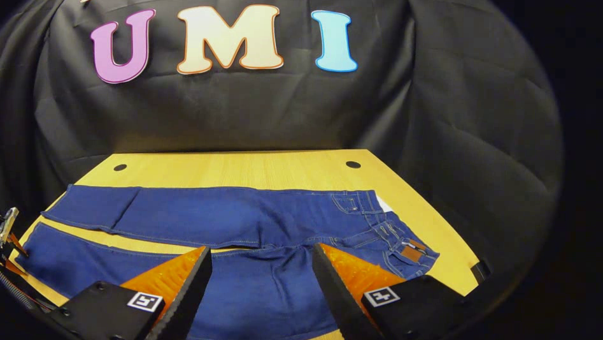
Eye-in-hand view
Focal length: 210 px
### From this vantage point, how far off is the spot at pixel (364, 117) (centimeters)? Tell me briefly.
About 78.7cm from the camera.

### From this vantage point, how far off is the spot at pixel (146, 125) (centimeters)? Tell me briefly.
About 53.7cm from the camera.

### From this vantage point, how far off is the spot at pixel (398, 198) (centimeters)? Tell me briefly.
About 52.5cm from the camera.

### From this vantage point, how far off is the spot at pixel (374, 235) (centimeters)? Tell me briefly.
About 35.8cm from the camera.

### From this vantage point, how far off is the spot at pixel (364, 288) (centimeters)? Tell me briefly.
About 9.1cm from the camera.

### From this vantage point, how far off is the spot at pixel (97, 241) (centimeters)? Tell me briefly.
About 22.7cm from the camera.

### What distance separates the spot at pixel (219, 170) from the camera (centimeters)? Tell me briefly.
Somewhere near 57.1cm.

